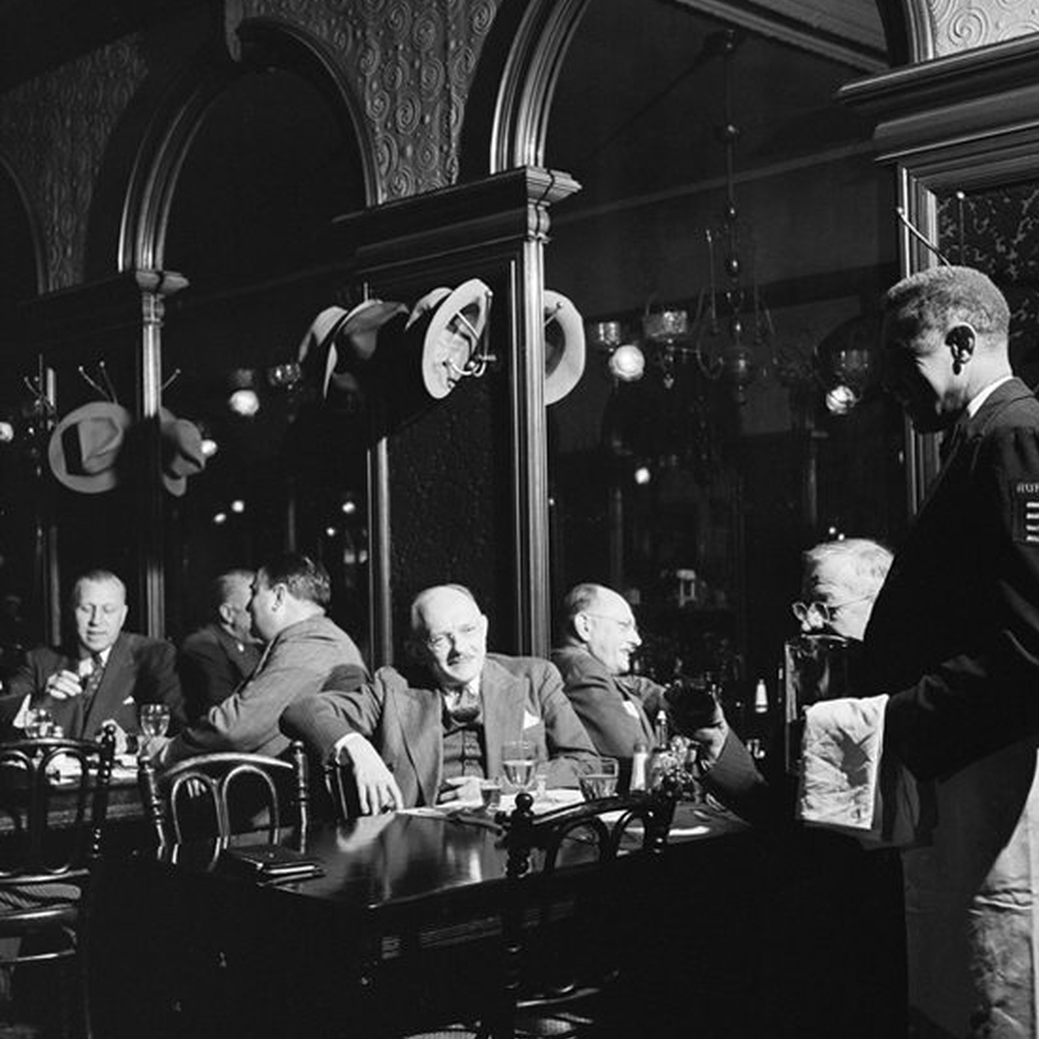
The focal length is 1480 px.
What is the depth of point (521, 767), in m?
3.967
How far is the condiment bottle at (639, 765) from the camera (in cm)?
416.4
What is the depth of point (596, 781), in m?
3.853
